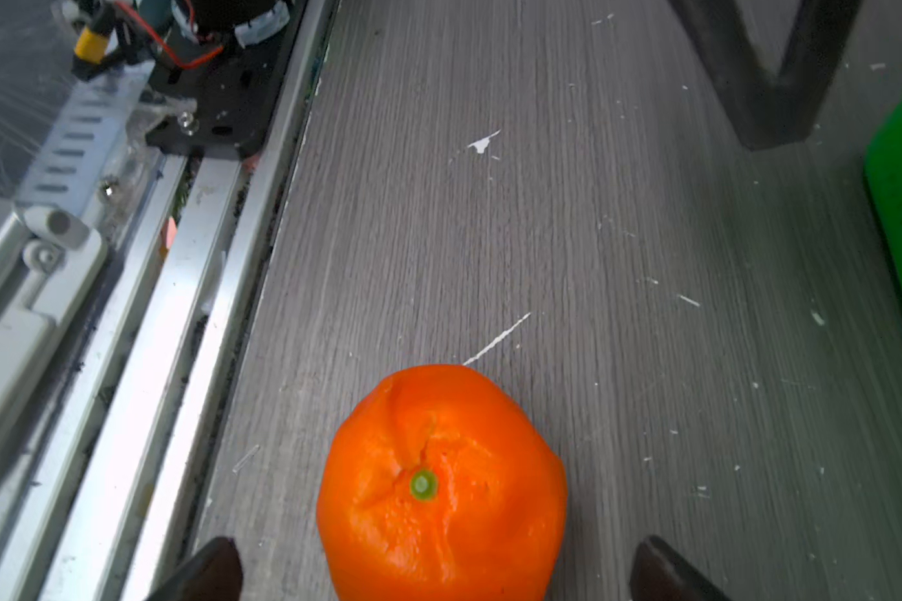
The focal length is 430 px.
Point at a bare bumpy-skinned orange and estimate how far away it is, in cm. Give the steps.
Position in the image: (445, 486)
Endpoints: (323, 482), (562, 533)
Apparent span = √((562 − 323)² + (533 − 482)²) = 244 px
Actual span ≈ 6.2 cm
Depth = focal length × actual span ÷ apparent span = 430 × 6.2 ÷ 244 = 10.9 cm
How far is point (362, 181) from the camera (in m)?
0.232
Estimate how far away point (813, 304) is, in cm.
20.0
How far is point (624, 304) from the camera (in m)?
0.201
